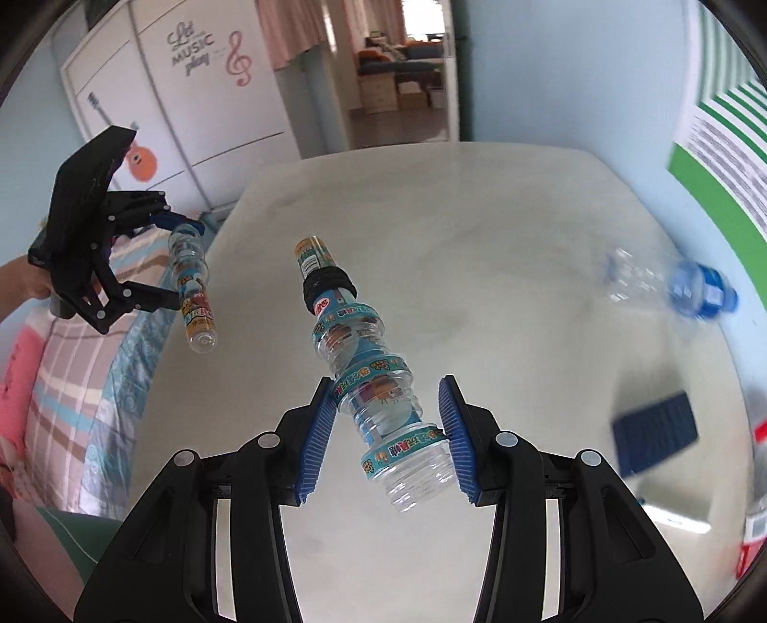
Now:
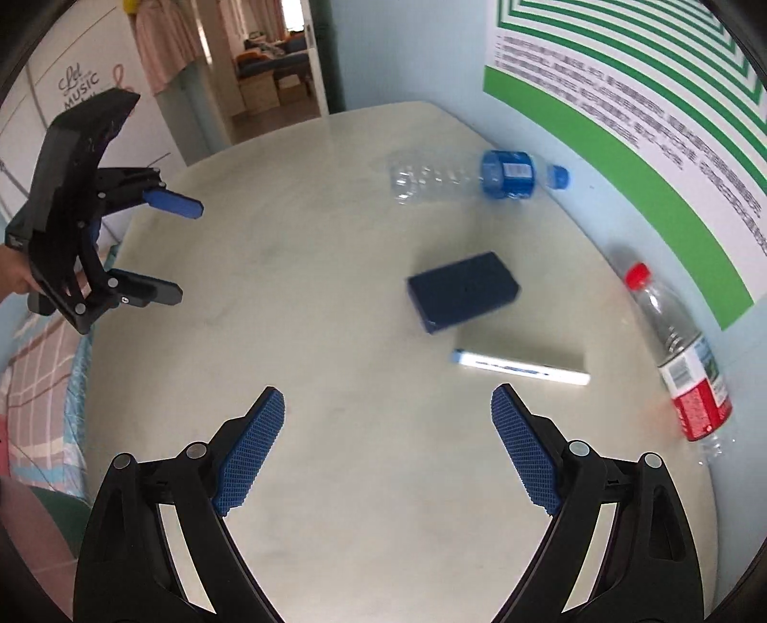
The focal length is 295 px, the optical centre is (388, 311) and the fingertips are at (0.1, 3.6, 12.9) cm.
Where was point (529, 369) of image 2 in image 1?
[670, 518]
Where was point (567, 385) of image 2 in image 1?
[692, 533]
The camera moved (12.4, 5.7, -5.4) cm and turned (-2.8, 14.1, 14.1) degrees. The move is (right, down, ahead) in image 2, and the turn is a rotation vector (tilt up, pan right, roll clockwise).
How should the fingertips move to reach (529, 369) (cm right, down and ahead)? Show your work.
Match in image 1: (670, 518)
Lens distortion: too large to triangulate
Estimated depth ≈ 20.9 cm
Right of the camera ≈ 11.1 cm
Down from the camera ≈ 4.6 cm
From the fingertips = (right, down, depth) − fingertips = (11.1, 4.6, 20.9) − (0.1, 3.6, 12.9) = (11.0, 1.0, 8.0) cm
Between the fingers? no
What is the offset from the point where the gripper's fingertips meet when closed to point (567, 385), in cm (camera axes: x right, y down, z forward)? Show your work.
Match in image 1: (692, 533)
Lens distortion: too large to triangulate
Estimated depth ≈ 20.4 cm
Right of the camera ≈ 14.8 cm
Down from the camera ≈ 6.0 cm
From the fingertips = (right, down, depth) − fingertips = (14.8, 6.0, 20.4) − (0.1, 3.6, 12.9) = (14.7, 2.4, 7.5) cm
Between the fingers? no
